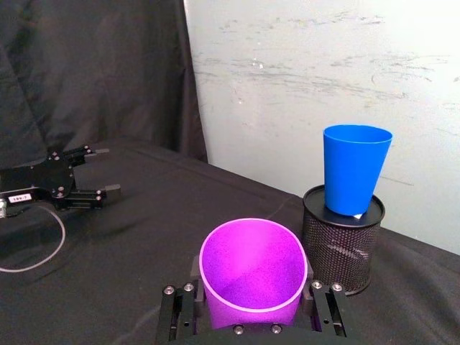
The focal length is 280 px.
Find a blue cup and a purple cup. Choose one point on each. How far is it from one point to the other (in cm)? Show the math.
Blue cup: pixel (355, 147), depth: about 25.2 cm
Purple cup: pixel (253, 260), depth: about 16.5 cm
Gap across the image: about 12.3 cm
Depth gap = 25.2 - 16.5 = 8.7 cm
Straight-line distance = sqrt(gap across the image^2 + depth gap^2) = sqrt(12.3^2 + 8.7^2) = 15.1 cm
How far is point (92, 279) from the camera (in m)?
0.352
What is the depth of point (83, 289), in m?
0.340
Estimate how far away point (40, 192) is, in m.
0.344
